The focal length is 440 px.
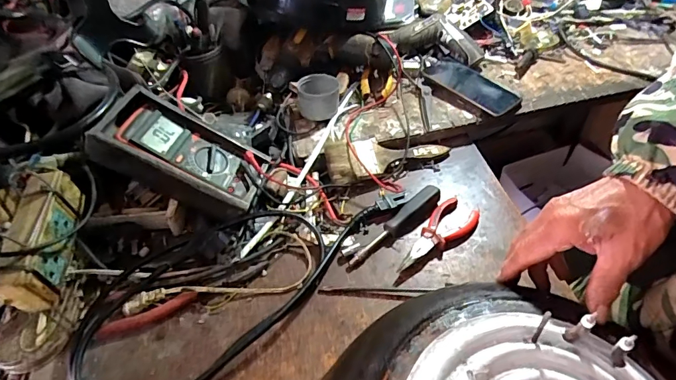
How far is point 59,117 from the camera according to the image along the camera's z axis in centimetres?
59.8

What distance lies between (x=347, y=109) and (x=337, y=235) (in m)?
0.239

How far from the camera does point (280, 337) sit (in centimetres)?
49.1

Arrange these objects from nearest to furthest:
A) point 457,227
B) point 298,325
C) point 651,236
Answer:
point 651,236, point 298,325, point 457,227

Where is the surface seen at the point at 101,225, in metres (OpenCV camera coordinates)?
(-0.302, 0.045, 0.574)

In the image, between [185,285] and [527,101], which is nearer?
[185,285]

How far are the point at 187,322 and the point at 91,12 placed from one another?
1.096 ft

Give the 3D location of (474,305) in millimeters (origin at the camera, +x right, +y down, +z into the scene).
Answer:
(114, 96, 365)

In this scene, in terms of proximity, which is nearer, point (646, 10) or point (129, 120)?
point (129, 120)

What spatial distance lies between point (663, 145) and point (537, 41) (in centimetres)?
59.6

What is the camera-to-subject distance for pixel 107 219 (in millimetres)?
571

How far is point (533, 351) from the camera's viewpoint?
0.319 metres

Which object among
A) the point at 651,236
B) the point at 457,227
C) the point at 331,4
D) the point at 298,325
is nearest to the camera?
the point at 651,236

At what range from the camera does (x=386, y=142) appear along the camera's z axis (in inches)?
26.50

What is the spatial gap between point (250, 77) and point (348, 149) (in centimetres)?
31.8

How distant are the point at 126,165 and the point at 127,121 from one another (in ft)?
0.271

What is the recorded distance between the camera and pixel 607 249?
0.349 m

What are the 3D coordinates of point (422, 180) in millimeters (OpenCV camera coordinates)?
(126, -14, 651)

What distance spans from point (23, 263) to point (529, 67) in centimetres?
81.1

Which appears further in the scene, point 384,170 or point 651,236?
point 384,170

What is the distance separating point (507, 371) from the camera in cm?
31.3

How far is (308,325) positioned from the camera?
0.494 m

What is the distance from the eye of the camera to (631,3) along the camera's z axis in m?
0.944
